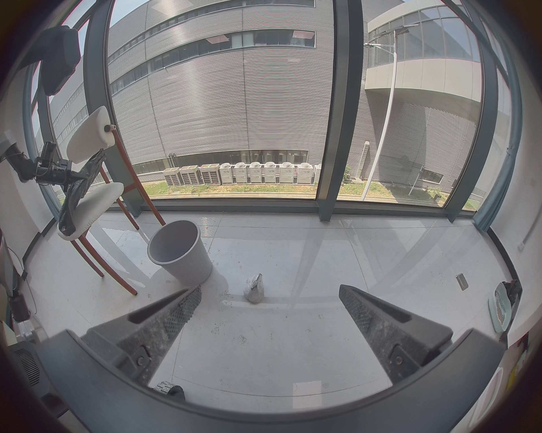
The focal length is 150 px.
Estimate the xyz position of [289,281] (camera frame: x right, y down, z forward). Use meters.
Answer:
(0.087, 0.285, 0.615)

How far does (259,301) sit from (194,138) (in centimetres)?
92.3

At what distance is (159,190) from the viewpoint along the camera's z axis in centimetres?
98.3

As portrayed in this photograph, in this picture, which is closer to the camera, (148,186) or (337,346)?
(337,346)

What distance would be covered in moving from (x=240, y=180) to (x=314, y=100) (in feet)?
2.087

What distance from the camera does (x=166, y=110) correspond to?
620 millimetres

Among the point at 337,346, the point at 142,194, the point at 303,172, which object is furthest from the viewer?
the point at 303,172

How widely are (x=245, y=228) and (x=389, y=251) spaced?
876 mm

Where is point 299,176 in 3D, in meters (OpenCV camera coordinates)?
(0.182, -0.255, 0.890)

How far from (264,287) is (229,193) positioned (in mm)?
661

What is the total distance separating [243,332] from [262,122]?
95.9cm

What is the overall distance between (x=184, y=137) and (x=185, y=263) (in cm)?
73.2

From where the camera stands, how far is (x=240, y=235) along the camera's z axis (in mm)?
825

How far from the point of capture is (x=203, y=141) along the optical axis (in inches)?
29.92

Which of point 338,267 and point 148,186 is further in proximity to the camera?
point 148,186

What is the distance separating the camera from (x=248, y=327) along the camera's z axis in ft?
1.539

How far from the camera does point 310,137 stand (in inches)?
28.84

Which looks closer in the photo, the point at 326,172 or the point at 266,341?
the point at 266,341

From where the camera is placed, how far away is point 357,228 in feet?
2.783

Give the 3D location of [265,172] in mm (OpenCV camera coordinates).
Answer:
(-28, -273, 886)

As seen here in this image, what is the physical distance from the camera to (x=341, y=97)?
48.8 cm

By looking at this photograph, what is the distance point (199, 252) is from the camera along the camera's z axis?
0.520 metres

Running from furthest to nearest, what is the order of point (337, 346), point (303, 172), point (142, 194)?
point (303, 172) → point (142, 194) → point (337, 346)
